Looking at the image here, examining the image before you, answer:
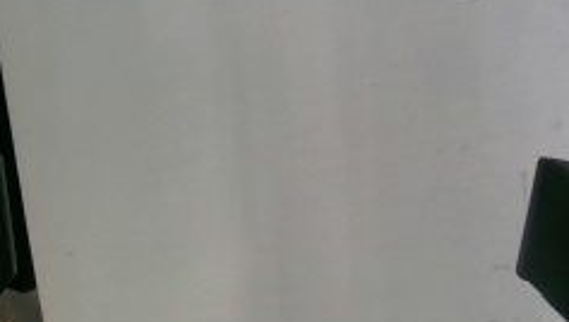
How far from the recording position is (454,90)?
0.824 ft

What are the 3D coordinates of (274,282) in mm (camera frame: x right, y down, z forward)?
(-5, 58, 252)

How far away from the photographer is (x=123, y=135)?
24.0cm

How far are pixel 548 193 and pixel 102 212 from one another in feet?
0.649

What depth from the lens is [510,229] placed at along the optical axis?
259mm

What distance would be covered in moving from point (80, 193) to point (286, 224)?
100 mm

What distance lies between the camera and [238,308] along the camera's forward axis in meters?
0.252

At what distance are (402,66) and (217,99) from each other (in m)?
0.087

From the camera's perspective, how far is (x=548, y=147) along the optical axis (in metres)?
0.257

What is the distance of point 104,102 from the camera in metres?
0.238

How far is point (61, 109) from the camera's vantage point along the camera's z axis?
23.6 centimetres

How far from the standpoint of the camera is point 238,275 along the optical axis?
0.823 ft

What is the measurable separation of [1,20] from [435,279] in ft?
0.788

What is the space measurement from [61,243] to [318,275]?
0.125 meters

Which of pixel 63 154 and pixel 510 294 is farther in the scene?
pixel 510 294

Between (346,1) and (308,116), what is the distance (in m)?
0.056

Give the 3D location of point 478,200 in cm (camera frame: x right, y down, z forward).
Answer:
(8.9, 1.8, 25.7)

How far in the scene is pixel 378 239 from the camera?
10.02 inches

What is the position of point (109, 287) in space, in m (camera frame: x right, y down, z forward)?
(-0.085, 0.061, 0.246)

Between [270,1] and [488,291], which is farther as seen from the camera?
[488,291]
